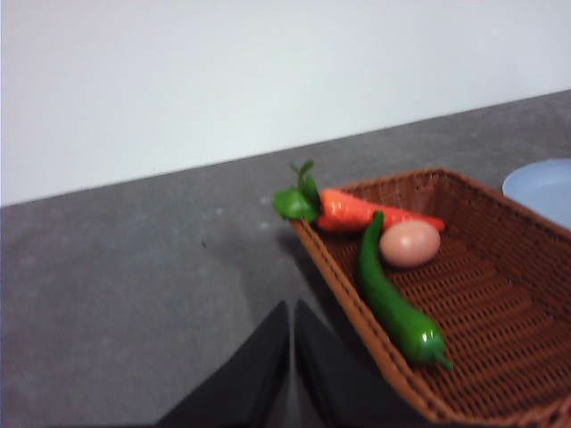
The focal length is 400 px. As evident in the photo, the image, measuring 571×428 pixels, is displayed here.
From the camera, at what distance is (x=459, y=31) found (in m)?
0.777

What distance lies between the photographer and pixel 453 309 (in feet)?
1.107

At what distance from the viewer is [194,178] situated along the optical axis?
703 millimetres

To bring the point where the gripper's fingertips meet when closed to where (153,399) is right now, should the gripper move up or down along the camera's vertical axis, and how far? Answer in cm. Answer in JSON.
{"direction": "down", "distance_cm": 11.2}

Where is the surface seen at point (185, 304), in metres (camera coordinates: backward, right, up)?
(-0.406, -0.107, -0.090)

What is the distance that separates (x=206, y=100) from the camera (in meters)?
0.704

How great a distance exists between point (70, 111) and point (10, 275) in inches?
11.45

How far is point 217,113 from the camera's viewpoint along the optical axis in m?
0.719

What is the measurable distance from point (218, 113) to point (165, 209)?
0.696 feet

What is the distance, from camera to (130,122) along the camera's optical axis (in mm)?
686

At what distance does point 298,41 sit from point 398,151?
25.7 cm

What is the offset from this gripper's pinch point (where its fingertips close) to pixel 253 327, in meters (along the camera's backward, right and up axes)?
(-0.241, -0.035, -0.072)

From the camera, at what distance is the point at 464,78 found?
82.5 cm

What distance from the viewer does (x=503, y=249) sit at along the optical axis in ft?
1.215

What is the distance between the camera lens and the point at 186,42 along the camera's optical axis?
0.655 meters

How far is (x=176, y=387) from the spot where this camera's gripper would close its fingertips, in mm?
240

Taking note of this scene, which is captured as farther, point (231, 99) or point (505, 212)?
point (231, 99)

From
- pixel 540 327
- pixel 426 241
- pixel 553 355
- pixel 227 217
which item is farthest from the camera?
pixel 227 217

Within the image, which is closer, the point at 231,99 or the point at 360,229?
the point at 360,229

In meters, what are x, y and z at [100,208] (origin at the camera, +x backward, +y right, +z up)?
(-0.638, -0.301, 0.010)

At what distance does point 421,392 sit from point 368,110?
0.664 m

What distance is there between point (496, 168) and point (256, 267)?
1.272ft

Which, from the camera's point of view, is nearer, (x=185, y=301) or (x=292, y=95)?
(x=185, y=301)

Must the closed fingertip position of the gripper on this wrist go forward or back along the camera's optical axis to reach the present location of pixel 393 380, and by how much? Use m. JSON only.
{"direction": "forward", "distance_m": 0.100}

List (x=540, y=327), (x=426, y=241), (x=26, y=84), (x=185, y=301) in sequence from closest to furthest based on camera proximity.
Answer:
(x=540, y=327) < (x=426, y=241) < (x=185, y=301) < (x=26, y=84)

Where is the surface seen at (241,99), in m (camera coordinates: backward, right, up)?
(-0.720, -0.090, 0.205)

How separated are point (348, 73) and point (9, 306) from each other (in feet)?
2.069
